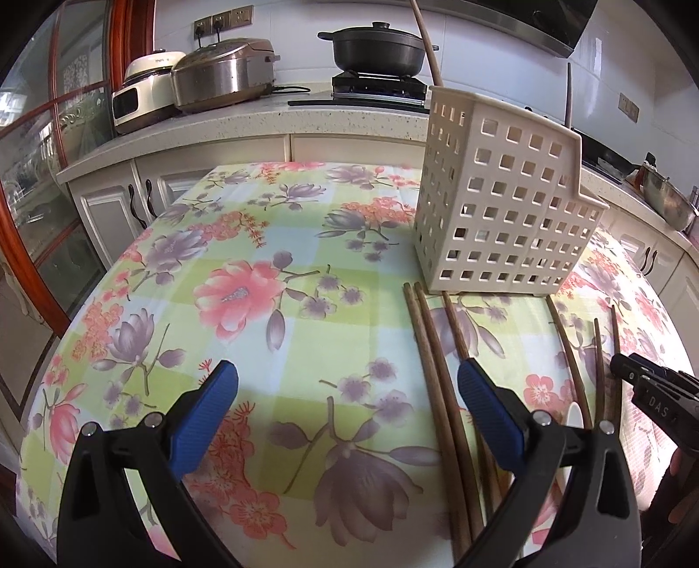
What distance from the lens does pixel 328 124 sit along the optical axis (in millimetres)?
355

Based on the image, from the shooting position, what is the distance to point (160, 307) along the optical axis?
0.185 m

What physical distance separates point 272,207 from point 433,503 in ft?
1.036

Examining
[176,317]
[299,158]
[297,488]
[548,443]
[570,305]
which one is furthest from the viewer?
[299,158]

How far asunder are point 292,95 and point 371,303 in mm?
672

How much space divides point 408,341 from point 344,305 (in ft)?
0.174

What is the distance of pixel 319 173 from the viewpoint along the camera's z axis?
38.3cm

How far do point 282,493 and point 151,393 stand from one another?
4.18 inches

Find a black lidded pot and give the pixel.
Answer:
[376,48]

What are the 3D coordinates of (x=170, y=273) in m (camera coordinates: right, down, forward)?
(-0.168, -0.014, 0.215)

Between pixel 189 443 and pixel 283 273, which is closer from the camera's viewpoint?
pixel 189 443

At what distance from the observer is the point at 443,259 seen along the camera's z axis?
0.179 m

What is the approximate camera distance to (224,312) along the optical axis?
186 mm

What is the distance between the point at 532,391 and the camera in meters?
0.143

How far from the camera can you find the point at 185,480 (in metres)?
0.099

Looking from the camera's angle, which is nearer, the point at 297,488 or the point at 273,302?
the point at 297,488

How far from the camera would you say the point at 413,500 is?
102 millimetres

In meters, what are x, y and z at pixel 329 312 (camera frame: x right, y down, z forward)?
(-0.014, 0.017, 0.191)

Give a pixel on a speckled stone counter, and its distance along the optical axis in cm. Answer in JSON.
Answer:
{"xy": [245, 118], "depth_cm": 35.1}
